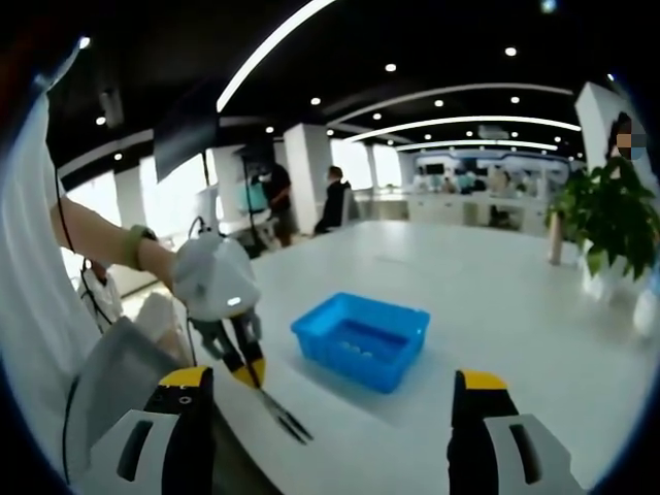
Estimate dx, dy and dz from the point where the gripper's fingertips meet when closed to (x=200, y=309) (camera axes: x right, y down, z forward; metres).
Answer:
(-0.117, -0.023, 0.036)

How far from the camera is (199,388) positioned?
0.074 metres

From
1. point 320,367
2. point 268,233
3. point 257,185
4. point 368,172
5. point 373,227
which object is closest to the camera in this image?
point 320,367

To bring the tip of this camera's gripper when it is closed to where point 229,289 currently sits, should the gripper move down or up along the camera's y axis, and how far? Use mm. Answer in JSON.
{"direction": "up", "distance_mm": 41}

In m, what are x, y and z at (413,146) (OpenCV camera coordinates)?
(2.030, -2.963, 4.659)

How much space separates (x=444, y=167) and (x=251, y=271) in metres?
5.434

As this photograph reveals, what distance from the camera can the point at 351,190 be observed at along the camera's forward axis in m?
1.787

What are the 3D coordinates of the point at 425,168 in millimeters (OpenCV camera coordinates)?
(2251, -2325, 4583)

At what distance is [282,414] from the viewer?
214 millimetres

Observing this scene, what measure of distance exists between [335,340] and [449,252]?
1.688ft

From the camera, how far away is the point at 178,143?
71.9 centimetres

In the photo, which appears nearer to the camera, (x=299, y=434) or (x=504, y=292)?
(x=299, y=434)

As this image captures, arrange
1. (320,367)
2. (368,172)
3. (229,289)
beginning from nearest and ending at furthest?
(229,289) → (320,367) → (368,172)

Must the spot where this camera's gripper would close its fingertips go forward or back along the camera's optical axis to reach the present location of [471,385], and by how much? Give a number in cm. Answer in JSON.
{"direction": "back", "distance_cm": 5.1}

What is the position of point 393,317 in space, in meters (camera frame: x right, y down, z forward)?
(0.094, 0.080, 0.320)

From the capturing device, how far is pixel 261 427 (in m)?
0.194

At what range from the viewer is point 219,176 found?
351.3 cm

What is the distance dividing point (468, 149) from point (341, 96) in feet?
11.292

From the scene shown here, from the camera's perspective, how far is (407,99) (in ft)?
9.116

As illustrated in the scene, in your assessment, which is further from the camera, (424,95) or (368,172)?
(368,172)

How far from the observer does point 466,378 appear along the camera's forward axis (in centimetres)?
8.1

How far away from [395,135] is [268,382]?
18.545 ft

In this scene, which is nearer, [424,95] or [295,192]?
[424,95]

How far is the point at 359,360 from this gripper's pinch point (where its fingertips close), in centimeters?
12.3

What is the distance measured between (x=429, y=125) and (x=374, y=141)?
4.644 feet

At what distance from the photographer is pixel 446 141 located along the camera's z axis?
4.327 meters

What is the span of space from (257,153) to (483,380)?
2157mm
